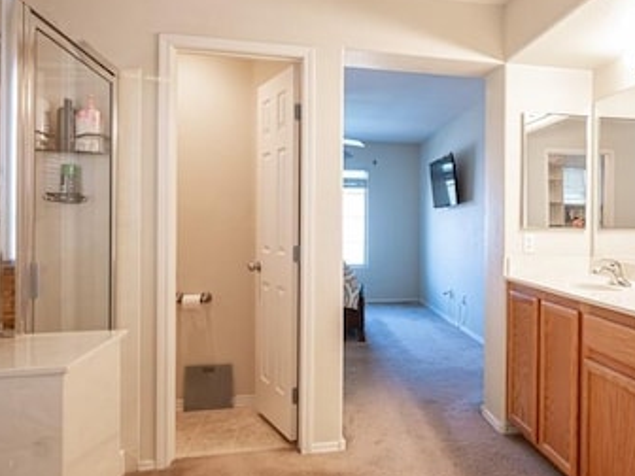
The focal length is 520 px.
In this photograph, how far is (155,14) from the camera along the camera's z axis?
9.26 feet

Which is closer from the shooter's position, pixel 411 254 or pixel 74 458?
pixel 74 458

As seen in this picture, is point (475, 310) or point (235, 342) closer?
point (235, 342)

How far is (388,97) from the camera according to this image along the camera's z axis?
17.0 ft

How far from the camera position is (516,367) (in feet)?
8.96

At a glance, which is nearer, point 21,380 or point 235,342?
point 21,380

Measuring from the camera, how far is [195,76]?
3698 millimetres

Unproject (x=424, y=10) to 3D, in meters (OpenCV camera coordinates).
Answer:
(0.61, -1.29, 2.84)

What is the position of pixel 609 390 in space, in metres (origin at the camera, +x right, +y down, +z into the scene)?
(1.13, 0.60, 1.83)

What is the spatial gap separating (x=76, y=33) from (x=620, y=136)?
113 inches

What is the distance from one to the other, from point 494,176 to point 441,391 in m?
1.66

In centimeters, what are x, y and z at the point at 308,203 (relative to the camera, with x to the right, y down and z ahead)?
(-2, -19, 284)

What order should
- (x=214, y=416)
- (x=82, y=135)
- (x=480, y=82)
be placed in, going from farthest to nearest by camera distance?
1. (x=480, y=82)
2. (x=214, y=416)
3. (x=82, y=135)

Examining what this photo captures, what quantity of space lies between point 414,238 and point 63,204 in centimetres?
603

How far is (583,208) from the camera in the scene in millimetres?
2812

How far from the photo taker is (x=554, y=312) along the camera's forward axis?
2.29 m

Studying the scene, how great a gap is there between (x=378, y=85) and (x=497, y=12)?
198 centimetres

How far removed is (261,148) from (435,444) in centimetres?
210

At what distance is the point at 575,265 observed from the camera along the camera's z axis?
2.81 m

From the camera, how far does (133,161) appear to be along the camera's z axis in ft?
9.28

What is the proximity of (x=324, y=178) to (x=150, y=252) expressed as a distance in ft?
3.07

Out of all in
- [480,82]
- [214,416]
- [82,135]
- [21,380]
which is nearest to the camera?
[21,380]

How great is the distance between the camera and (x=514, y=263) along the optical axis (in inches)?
112
